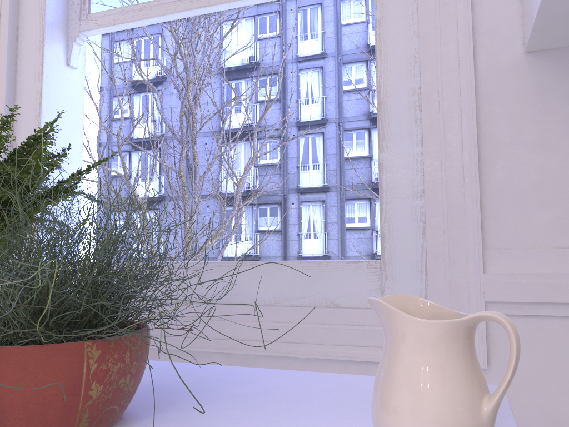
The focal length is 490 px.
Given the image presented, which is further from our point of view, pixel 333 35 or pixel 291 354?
pixel 333 35

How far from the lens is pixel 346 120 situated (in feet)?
15.1

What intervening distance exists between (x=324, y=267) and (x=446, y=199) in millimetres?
320

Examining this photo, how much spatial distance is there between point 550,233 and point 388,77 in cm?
49

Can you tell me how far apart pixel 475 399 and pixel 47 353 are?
0.41 metres

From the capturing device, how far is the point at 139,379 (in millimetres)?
592

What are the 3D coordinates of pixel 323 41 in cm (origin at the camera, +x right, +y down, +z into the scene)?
(37, -165, 475)

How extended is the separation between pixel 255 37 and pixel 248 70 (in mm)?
347

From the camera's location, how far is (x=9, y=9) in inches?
60.7

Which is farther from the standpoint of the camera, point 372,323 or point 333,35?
point 333,35

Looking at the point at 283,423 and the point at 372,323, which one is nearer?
the point at 283,423

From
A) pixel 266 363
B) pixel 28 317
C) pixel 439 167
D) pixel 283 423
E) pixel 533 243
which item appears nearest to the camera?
pixel 28 317

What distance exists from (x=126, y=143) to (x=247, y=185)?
1.55 meters

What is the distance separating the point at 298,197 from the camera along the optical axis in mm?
4707

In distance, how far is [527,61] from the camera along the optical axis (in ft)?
3.37

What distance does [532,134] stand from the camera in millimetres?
1012

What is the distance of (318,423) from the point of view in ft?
1.88

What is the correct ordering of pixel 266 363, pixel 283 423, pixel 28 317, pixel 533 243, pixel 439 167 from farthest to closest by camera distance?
pixel 266 363, pixel 439 167, pixel 533 243, pixel 283 423, pixel 28 317

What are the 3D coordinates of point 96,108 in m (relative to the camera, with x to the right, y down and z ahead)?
(-1.19, -0.67, 3.14)

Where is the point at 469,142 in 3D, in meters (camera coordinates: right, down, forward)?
(0.39, -0.15, 1.04)

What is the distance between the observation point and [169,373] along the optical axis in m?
0.83

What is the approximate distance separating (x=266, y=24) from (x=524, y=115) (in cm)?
436

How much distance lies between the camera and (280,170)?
4791mm
